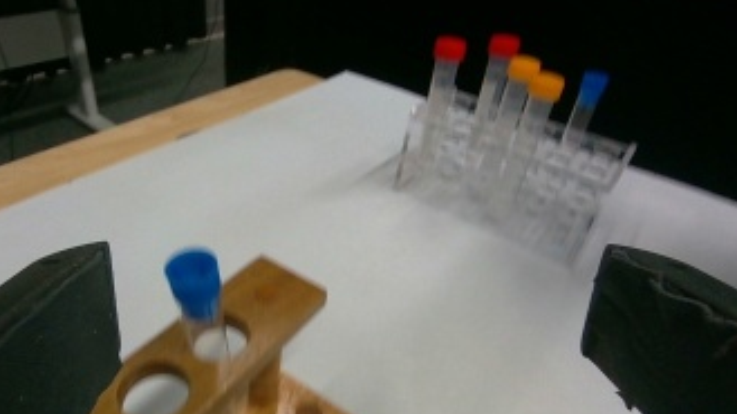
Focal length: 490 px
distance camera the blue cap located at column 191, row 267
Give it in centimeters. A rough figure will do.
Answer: 15 centimeters
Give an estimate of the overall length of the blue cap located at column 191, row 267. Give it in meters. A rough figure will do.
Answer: 0.02 meters
